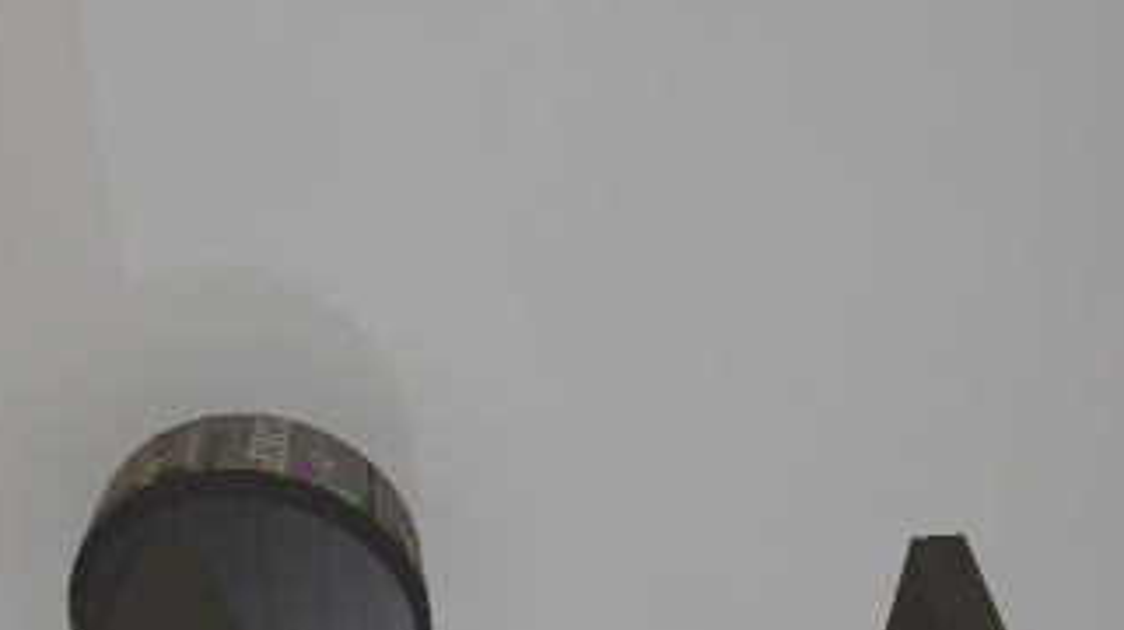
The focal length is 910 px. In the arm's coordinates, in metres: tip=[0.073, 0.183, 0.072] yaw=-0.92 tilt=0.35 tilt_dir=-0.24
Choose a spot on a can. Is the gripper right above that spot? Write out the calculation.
Can: at (281, 572)
Where the gripper would land: (448, 301)
Gap right in the image: about -0.044 m
Gap up in the image: about -0.043 m
Image right, in the arm's axes = (cos(yaw), sin(yaw)) = (cos(-0.92), sin(-0.92)) = (0.606, -0.796)
Image up, in the arm's axes = (-sin(yaw), cos(yaw)) = (0.796, 0.606)
Move = gap right * image right + gap up * image up = -0.044 * (0.606, -0.796) + (-0.043) * (0.796, 0.606) = (-0.061, 0.009) m
Target = tip + move = (0.073, 0.183) + (-0.061, 0.009) = (0.012, 0.192) m
Distance to move = sqrt((-0.061)^2 + 0.009^2) = 0.062 m
Lined up (within 0.02 m)? 0.062 >= 0.02, so no
